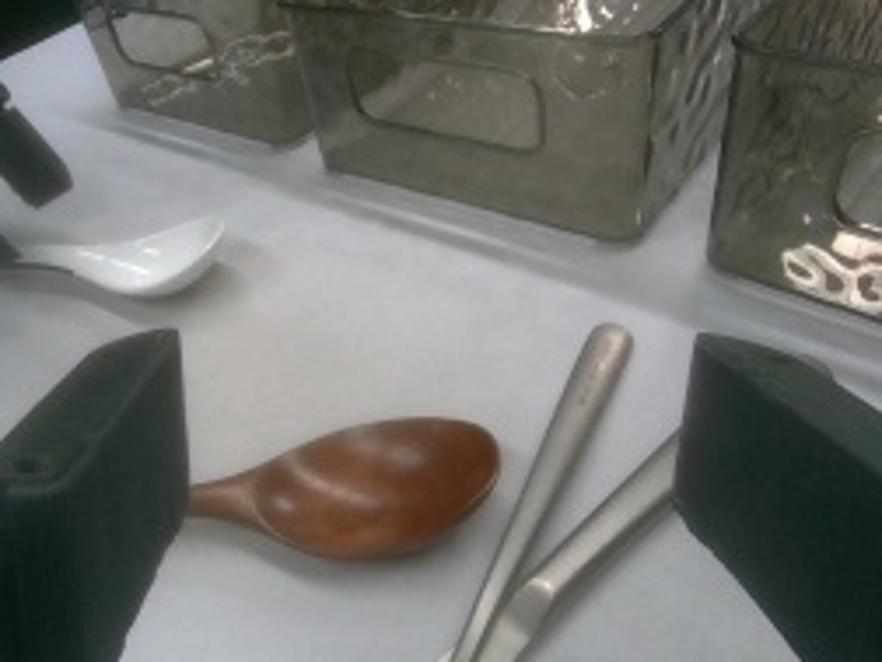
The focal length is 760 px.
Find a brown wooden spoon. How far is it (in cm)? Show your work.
Location: (365, 492)
Edges: (339, 433), (352, 558)
Size in the image = sqrt((352 - 339)^2 + (558 - 433)^2) = 126 px
True size: about 3.3 cm
Distance from the camera = focal length * true size / size in the image = 760 * 3.3 / 126 = 19.9 cm
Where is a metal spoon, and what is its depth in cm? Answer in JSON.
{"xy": [148, 264], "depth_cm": 29.9}
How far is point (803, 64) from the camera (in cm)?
19.0
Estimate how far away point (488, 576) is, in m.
0.183
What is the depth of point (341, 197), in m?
0.330
